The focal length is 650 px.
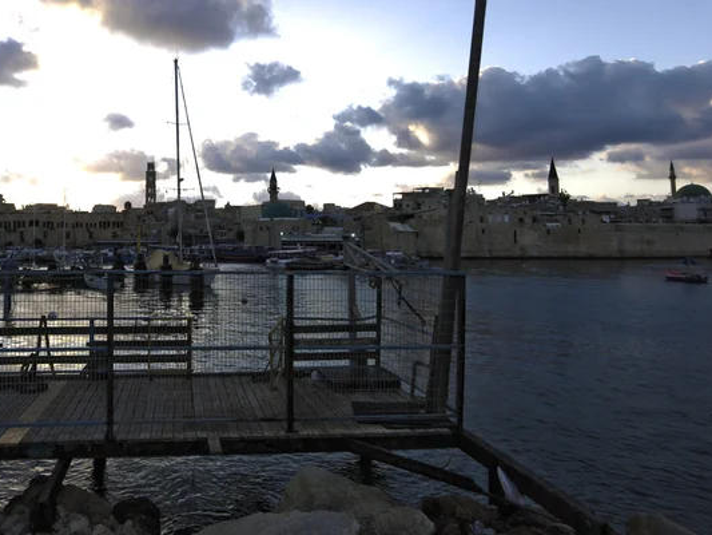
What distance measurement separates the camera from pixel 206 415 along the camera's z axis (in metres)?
9.23

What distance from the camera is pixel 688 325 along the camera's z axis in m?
39.1

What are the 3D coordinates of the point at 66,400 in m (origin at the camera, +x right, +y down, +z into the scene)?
(-4.35, 2.00, 9.75)

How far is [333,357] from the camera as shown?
11.2 m

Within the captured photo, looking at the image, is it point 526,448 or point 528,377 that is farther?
point 528,377

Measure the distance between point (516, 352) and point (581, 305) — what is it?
22.6 m

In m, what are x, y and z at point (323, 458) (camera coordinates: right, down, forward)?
(-0.66, 3.93, 13.39)

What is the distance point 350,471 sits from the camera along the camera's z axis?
12.6 meters

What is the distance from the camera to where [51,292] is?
9.43 meters

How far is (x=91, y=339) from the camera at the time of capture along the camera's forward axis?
10569 mm

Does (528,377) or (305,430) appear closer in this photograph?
(305,430)

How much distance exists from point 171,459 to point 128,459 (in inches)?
33.9

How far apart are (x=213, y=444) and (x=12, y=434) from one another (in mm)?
2550

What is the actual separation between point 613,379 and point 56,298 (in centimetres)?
1986

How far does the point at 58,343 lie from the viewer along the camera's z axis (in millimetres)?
18686

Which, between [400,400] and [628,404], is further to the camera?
[628,404]

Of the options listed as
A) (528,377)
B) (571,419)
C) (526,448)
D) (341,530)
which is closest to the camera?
(341,530)

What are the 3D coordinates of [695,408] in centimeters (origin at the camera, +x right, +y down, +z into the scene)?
(1025, 426, 1952)

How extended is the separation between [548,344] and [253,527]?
88.3ft

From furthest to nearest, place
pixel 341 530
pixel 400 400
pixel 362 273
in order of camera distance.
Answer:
pixel 400 400 → pixel 362 273 → pixel 341 530

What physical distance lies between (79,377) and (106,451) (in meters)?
3.73

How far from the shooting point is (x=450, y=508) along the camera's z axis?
856 centimetres

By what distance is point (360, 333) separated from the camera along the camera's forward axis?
13.6 metres
